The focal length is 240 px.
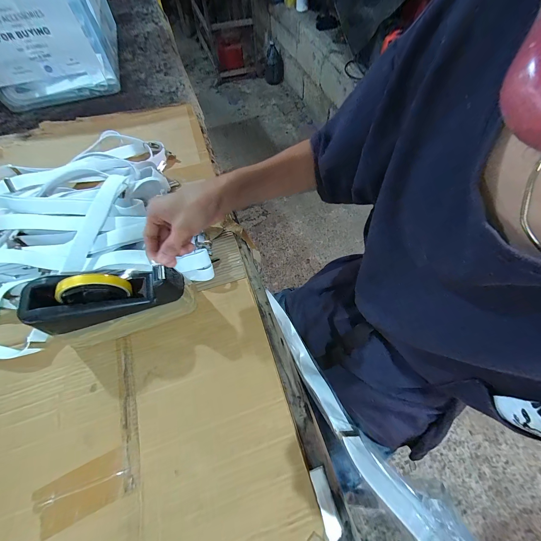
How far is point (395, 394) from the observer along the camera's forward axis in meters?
0.36

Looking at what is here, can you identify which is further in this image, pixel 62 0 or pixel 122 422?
pixel 62 0

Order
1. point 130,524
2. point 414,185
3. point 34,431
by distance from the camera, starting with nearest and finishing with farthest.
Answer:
point 414,185 → point 130,524 → point 34,431

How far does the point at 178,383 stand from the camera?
361 mm

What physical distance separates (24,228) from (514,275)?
2.169ft

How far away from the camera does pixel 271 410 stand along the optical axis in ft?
1.13

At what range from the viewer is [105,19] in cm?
71.9

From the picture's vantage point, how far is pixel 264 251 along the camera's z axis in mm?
1386

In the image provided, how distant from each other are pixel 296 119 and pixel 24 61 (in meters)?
1.75

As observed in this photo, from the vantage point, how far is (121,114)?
0.65 meters

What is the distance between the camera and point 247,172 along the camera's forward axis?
31.4 centimetres

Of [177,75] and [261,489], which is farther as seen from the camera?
[177,75]

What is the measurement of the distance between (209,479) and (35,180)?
2.013 ft

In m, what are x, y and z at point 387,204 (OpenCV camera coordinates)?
(0.128, -0.073, 0.265)

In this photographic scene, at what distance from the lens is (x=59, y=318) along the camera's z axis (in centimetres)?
31.4

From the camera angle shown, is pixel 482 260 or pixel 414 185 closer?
pixel 482 260

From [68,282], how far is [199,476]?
0.980 feet

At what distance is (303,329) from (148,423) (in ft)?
0.93

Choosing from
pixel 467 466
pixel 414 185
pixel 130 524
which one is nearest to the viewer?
pixel 414 185

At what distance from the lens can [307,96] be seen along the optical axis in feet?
6.25

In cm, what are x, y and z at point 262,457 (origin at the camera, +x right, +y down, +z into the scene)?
(-1.0, 24.6, 31.7)

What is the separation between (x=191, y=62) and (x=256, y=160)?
3.982ft

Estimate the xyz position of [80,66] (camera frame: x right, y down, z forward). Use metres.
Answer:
(-0.510, -0.548, 0.648)
